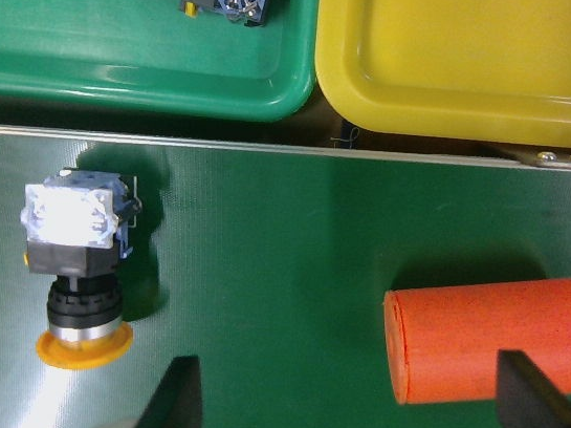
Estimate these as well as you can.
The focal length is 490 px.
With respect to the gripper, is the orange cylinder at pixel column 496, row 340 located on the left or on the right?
Right

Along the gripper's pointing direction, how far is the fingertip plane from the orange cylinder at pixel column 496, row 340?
2.6 cm

